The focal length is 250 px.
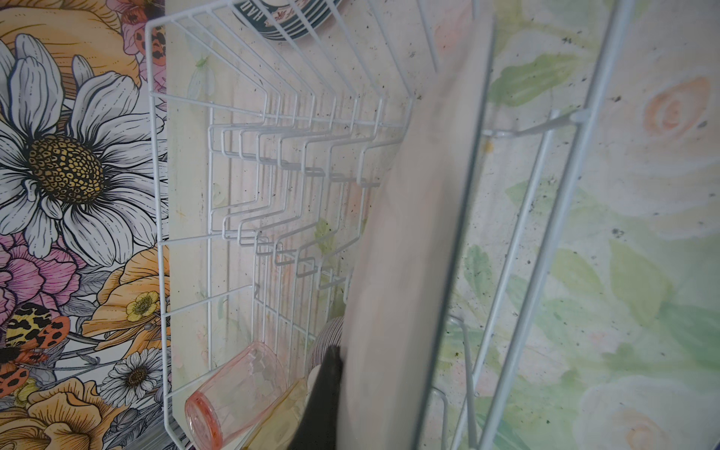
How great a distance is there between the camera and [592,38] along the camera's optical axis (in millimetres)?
158

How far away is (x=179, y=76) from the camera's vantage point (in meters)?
0.422

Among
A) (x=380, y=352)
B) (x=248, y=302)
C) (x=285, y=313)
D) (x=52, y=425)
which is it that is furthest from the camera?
(x=52, y=425)

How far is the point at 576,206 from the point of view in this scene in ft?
0.566

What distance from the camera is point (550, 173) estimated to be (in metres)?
0.177

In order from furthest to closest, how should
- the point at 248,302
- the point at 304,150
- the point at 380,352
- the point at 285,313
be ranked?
the point at 248,302, the point at 285,313, the point at 304,150, the point at 380,352

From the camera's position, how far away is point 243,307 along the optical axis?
40.6 cm

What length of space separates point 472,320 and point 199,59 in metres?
0.486

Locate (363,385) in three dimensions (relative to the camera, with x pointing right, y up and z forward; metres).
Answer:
(0.003, -0.040, 0.065)

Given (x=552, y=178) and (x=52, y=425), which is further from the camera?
(x=52, y=425)

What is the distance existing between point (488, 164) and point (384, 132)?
0.311 feet

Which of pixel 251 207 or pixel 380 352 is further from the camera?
pixel 251 207

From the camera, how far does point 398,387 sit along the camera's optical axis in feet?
0.199

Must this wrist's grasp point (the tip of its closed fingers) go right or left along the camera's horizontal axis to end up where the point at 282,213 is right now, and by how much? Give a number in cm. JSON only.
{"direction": "left", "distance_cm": 8.8}

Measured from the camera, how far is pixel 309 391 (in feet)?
0.814

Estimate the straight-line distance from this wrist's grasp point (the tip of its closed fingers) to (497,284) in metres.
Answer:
0.163

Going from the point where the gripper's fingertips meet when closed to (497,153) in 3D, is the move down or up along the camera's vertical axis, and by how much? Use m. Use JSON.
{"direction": "up", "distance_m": 0.096}

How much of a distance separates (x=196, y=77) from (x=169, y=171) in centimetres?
18.2

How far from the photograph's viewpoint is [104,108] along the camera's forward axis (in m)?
0.414

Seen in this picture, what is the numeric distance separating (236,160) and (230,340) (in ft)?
0.950

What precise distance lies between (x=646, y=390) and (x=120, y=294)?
2.418 ft

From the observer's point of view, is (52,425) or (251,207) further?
(52,425)

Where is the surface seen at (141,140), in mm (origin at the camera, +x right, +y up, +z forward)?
(-384, 130, 465)

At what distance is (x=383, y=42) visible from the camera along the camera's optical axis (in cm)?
23.0

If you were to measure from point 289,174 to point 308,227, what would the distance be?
6.5 centimetres

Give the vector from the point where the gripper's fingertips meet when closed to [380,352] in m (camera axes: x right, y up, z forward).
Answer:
(0.008, 0.018, -0.030)

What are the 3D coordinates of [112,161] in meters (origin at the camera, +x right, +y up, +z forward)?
(-0.414, 0.090, 0.439)
